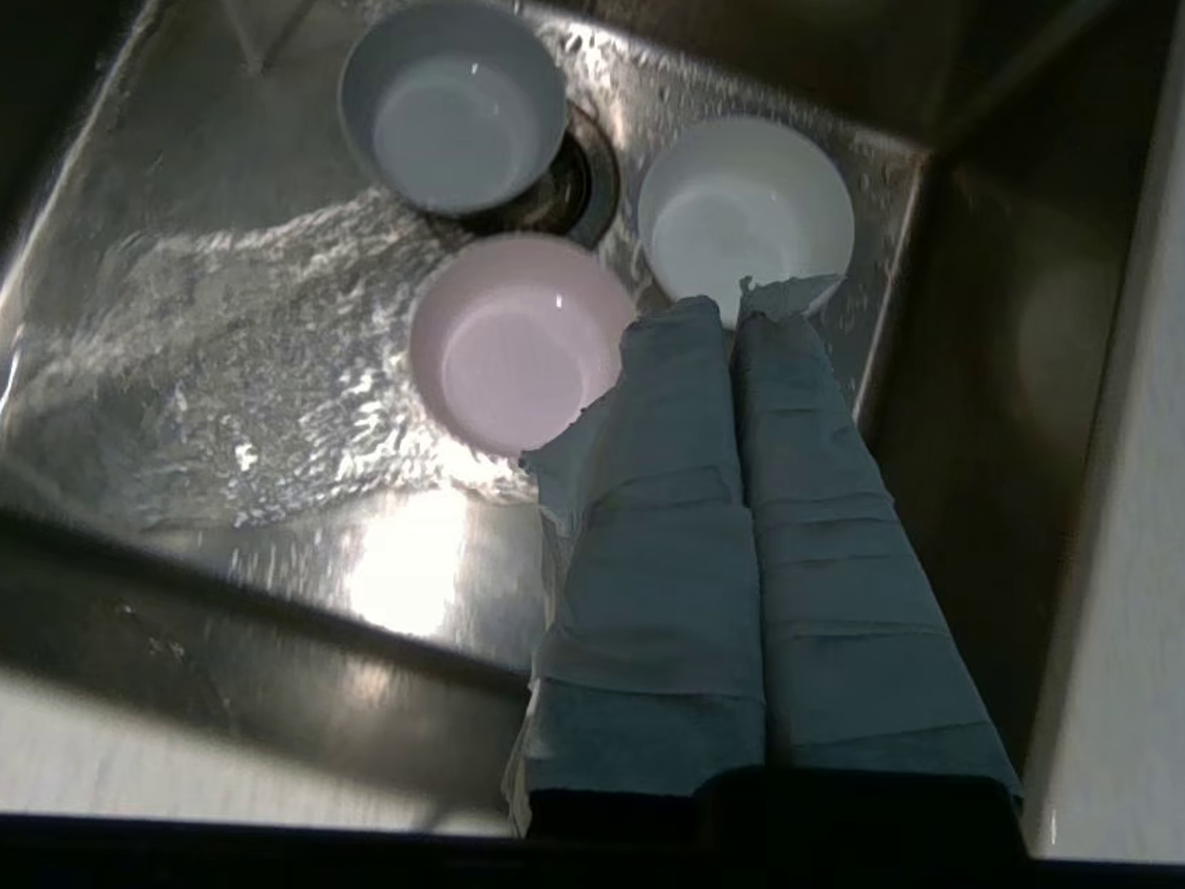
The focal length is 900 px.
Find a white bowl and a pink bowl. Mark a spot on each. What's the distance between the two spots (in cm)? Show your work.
White bowl: at (747, 214), depth: about 53.5 cm
Pink bowl: at (516, 343), depth: about 50.3 cm
Gap in the image plane: about 15.4 cm
Depth gap = 53.5 - 50.3 = 3.2 cm
Straight-line distance = sqrt(gap in the image plane^2 + depth gap^2) = sqrt(15.4^2 + 3.2^2) = 15.7 cm
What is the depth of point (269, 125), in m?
0.512
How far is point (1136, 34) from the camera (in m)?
0.380
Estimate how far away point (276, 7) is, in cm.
52.2
